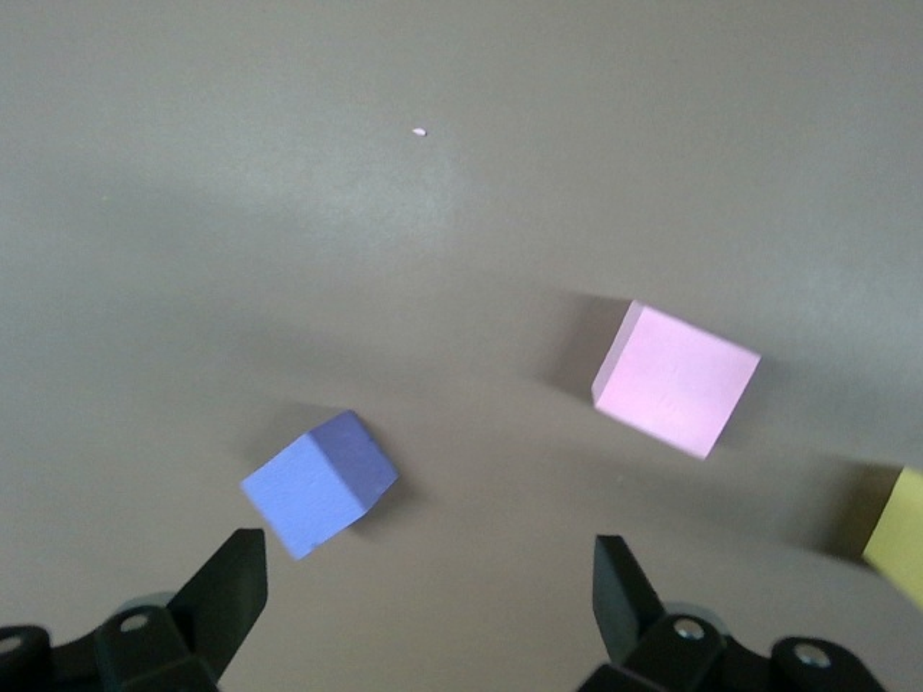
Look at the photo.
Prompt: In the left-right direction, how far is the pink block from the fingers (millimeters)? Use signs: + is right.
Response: 116

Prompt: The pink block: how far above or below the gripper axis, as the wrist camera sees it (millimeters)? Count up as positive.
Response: 36

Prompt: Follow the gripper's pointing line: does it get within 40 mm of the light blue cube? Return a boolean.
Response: false

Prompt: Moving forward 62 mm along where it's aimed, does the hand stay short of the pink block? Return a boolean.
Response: true

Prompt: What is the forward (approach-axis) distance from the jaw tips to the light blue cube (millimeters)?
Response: 161

